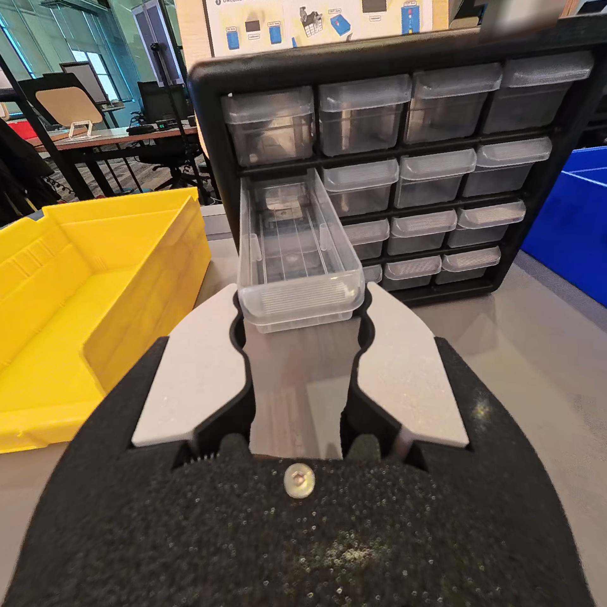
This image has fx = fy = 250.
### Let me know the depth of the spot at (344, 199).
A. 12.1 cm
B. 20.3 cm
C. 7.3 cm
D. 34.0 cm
B

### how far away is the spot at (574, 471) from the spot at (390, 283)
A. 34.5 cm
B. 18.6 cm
B

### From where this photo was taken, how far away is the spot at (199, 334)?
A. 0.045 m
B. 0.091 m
B

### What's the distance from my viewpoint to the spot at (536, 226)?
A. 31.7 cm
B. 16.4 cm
A

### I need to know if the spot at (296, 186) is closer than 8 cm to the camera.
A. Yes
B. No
B

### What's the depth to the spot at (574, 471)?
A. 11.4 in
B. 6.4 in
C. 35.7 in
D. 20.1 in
B

